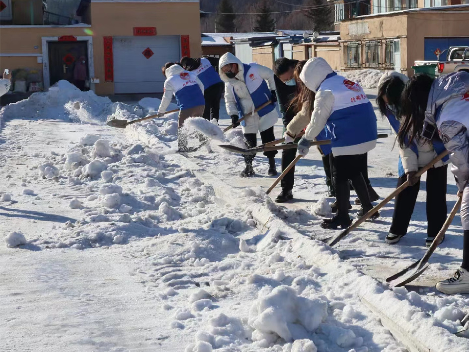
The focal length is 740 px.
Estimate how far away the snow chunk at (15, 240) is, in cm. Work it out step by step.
Opposite edges: (4, 239), (26, 239)
True size ≈ 18.3 cm
Size in pixels = 26 - 4 = 22 px
Distance from the camera = focal length · true size / size in pixels = 740 · 18.3 / 22 = 615.5 cm
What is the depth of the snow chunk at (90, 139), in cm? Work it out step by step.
Opposite edges: (79, 139), (100, 138)
True size ≈ 33.9 cm
Size in pixels = √((100 - 79)² + (139 - 138)²) = 21 px
Distance from the camera = focal length · true size / size in pixels = 740 · 33.9 / 21 = 1194.6 cm
